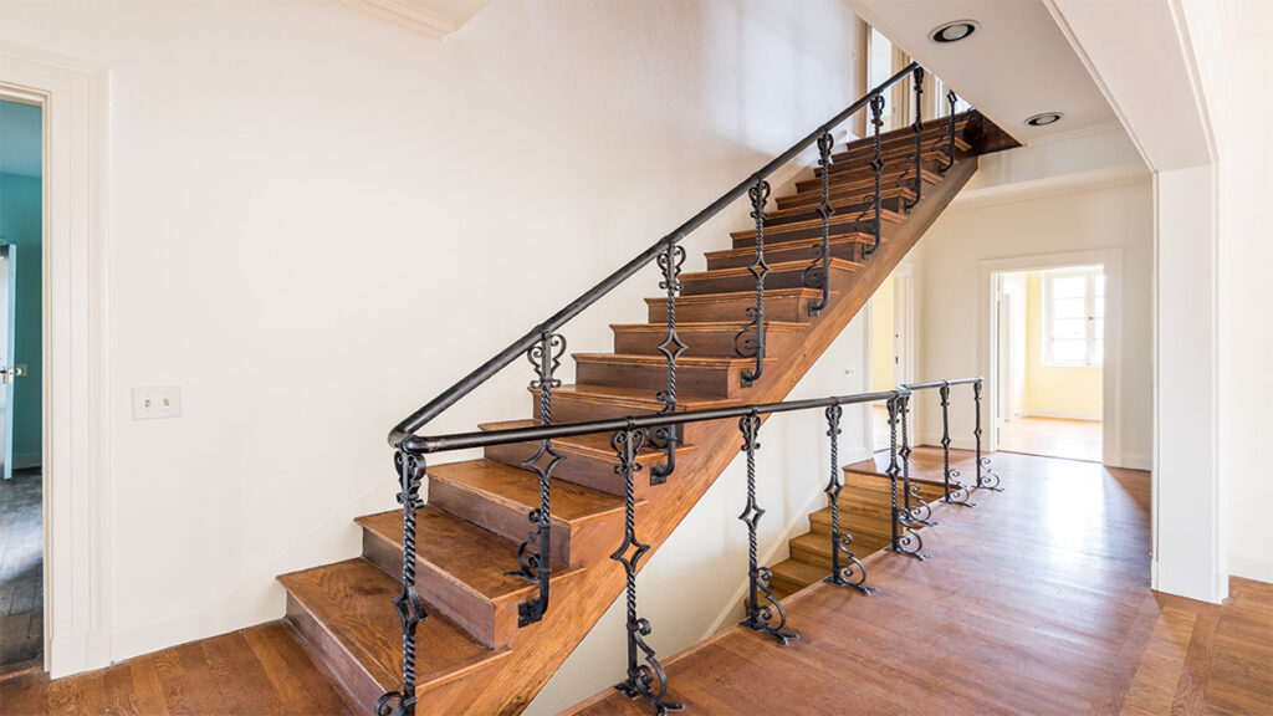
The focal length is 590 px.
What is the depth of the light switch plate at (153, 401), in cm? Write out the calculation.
Edges: (131, 404), (181, 402)
Actual size ≈ 18.6 cm
Size in the image = √((181 - 131)² + (404 - 402)²) = 50 px
Distance from the camera = focal length × actual size / size in the image = 590 × 18.6 / 50 = 219.5 cm
